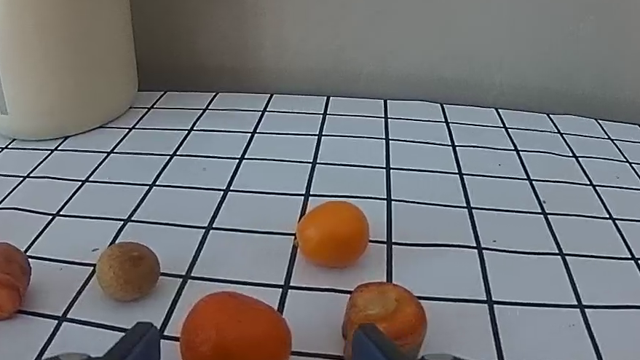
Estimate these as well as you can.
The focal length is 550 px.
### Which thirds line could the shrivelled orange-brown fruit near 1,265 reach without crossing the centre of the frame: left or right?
left

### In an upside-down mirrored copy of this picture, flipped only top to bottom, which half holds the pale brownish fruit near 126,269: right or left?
left

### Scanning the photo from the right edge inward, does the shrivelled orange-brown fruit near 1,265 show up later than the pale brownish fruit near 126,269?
yes

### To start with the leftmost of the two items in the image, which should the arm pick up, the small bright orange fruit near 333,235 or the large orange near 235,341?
the large orange

